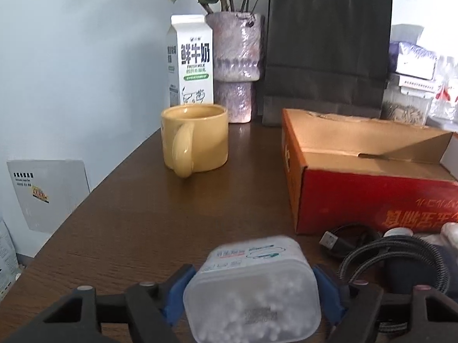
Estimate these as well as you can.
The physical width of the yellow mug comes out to 3.6 inches.
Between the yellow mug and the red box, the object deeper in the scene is the yellow mug.
